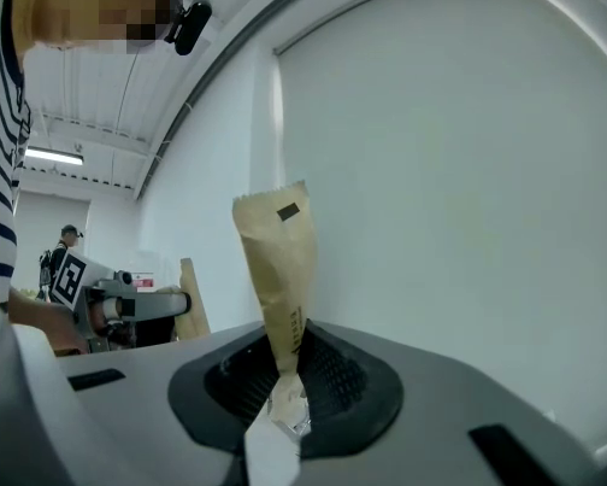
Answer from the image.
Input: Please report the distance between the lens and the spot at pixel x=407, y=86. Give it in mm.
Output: about 436 mm
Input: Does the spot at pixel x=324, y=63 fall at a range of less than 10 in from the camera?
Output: no
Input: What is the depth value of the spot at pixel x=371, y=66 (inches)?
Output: about 19.9 in
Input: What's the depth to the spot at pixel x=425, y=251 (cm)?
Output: about 41.7 cm
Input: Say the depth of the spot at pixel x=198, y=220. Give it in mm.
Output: about 827 mm
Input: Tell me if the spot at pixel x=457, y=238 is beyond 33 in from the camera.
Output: no
